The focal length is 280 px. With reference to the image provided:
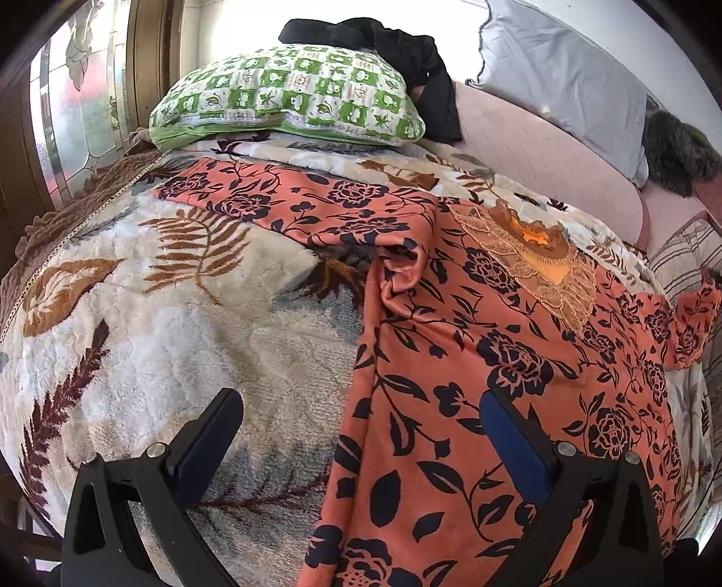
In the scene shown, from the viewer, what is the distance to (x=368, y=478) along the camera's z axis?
5.24 inches

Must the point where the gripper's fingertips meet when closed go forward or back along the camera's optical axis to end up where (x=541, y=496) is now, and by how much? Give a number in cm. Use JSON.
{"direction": "back", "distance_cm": 7.6}

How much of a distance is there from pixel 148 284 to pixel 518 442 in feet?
0.891

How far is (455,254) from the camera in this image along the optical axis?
0.949 ft

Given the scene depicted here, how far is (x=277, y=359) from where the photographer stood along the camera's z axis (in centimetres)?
17.3

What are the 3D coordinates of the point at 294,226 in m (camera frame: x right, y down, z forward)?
(-0.061, -0.079, 0.248)

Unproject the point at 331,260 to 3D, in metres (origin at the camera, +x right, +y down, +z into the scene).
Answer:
(-0.024, -0.043, 0.235)

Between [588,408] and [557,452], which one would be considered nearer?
[557,452]

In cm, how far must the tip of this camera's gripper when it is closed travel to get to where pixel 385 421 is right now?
4.2

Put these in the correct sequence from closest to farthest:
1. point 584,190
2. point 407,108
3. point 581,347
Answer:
point 581,347
point 407,108
point 584,190

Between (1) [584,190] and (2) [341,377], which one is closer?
(2) [341,377]

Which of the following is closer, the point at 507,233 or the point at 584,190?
the point at 507,233

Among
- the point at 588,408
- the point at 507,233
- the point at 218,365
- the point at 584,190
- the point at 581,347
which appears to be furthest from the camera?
the point at 584,190

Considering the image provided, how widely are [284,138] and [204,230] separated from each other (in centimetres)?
28.0

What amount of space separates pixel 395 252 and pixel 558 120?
27.76 inches

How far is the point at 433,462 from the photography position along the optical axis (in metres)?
0.145

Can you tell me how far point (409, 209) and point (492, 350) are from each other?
0.164 m

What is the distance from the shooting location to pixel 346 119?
1.215 ft

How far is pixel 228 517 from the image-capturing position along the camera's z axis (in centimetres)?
10.6

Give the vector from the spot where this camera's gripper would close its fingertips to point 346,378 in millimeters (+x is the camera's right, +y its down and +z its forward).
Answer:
(-8, 10, 47)

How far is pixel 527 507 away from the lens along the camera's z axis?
125 millimetres

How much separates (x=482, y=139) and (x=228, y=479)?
660 mm

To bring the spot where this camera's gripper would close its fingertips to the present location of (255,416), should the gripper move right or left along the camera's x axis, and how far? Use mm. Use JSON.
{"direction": "left", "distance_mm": 62}

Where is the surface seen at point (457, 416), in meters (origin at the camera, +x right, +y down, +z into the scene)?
(0.065, 0.071, 0.167)

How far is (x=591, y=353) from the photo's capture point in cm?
22.1

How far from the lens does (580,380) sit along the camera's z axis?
0.195 m
